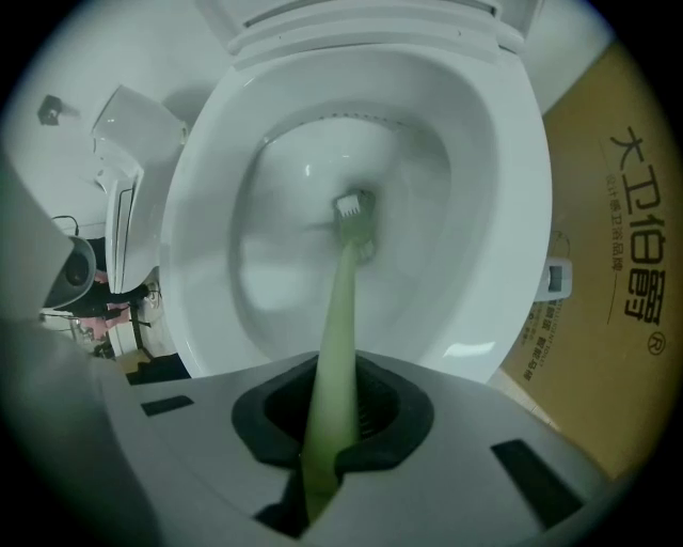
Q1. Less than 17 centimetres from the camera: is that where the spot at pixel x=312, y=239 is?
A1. No

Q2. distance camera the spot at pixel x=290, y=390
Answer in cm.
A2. 6.6 centimetres from the camera.

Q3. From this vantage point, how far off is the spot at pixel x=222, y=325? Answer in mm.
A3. It's about 150 millimetres away.

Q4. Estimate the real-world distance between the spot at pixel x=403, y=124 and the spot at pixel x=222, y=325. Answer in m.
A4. I get 0.320 metres.

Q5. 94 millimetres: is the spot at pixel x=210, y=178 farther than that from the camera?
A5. Yes

